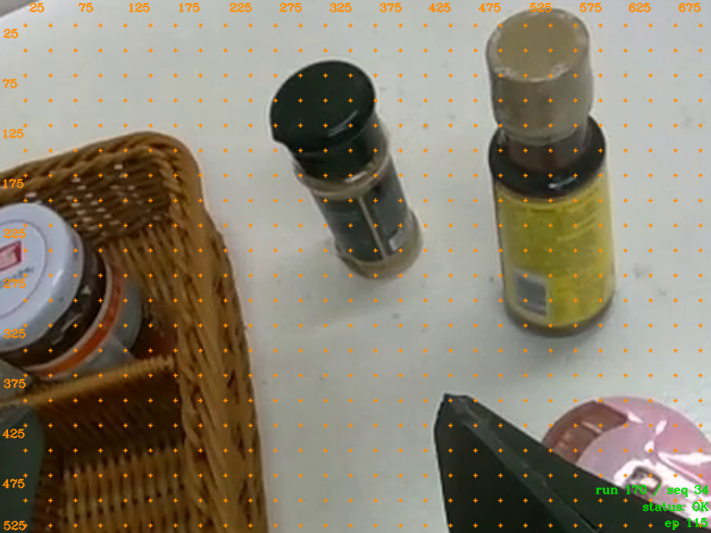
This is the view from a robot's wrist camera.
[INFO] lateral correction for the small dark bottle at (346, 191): Right
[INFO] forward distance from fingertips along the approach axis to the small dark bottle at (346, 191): 16.7 cm
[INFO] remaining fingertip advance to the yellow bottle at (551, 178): 11.7 cm
